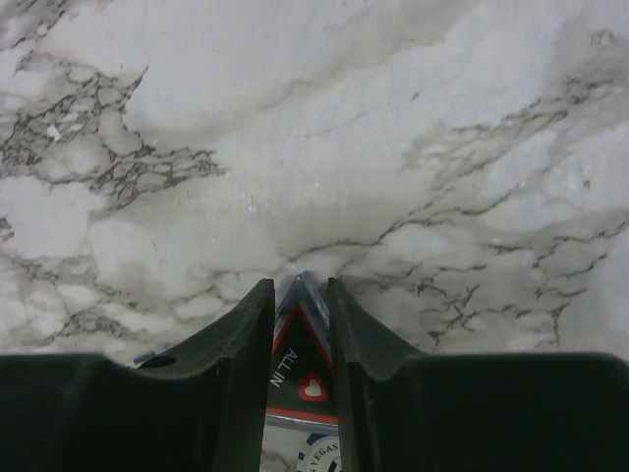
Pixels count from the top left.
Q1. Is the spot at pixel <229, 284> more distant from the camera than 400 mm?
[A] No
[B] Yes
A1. [A] No

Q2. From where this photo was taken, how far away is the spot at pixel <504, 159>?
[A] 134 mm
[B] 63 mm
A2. [A] 134 mm

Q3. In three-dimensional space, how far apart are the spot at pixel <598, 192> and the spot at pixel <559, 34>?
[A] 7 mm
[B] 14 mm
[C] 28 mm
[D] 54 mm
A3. [D] 54 mm

